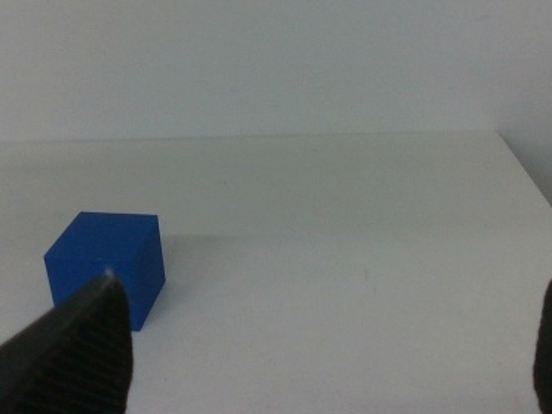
Left/right offset of the blue cube with respect to the end effector? (in centimeters)
left: 12.0 cm

remaining end effector advance to the blue cube? (in centimeters)
24.8 cm

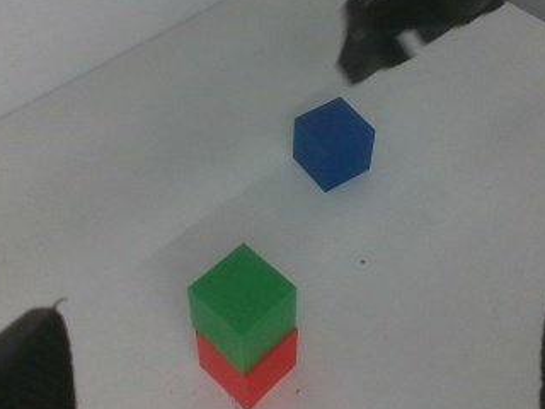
Left/right offset of the green cube with respect to the end effector? (in centimeters)
left: 2.8 cm

remaining end effector advance to the green cube? (in centimeters)
31.7 cm

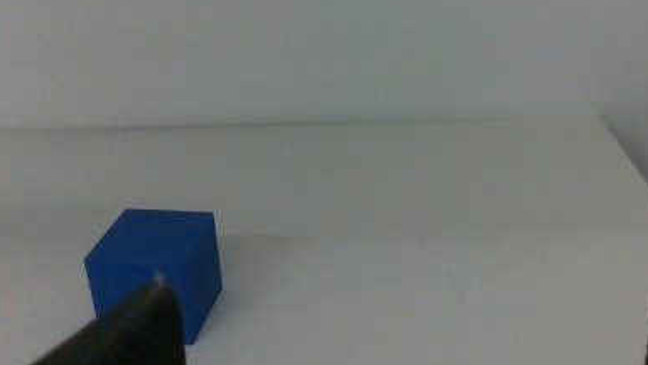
Left/right offset of the blue cube with respect to the end effector? (in centimeters)
left: 11.8 cm

remaining end effector advance to the blue cube? (in centimeters)
24.8 cm

